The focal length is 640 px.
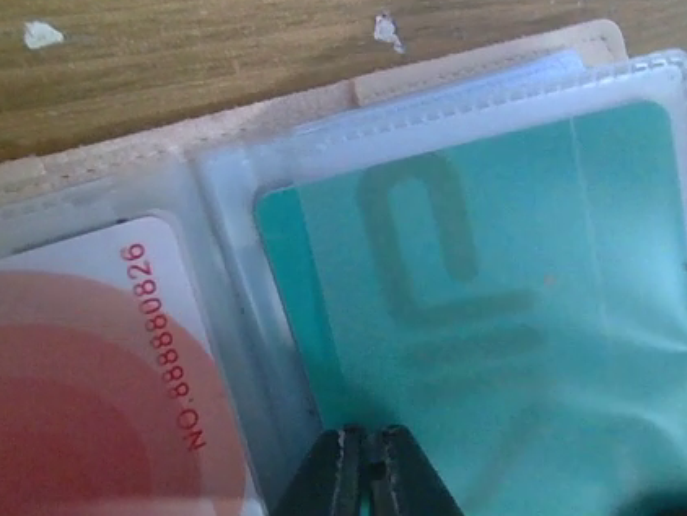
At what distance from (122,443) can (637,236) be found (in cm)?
7.9

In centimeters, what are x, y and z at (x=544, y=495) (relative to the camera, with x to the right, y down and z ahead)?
(3.2, 3.7, 10.0)

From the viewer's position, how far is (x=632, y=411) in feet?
0.329

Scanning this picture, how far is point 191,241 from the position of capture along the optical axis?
8.4 cm

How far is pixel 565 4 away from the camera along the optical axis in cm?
11.7

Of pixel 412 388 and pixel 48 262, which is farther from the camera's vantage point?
pixel 412 388

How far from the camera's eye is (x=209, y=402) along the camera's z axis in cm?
8.5

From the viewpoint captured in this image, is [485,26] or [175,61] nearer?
[175,61]

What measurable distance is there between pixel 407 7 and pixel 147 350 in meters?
0.066

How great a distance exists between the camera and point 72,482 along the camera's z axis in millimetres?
78

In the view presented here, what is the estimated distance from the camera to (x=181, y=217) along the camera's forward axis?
0.083m

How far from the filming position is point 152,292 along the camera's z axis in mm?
80

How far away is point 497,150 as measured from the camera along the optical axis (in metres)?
0.092

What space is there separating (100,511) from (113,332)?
0.022m

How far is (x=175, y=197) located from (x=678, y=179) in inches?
2.94

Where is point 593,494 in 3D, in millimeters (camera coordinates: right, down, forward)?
(40, 37, 100)

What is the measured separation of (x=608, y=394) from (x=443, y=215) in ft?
0.130

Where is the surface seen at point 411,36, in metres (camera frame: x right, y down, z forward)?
(0.011, -0.036, 0.102)

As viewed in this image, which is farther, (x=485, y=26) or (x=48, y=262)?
(x=485, y=26)

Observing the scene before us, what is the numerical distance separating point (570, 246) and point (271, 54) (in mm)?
52

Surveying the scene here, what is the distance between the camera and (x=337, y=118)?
94mm
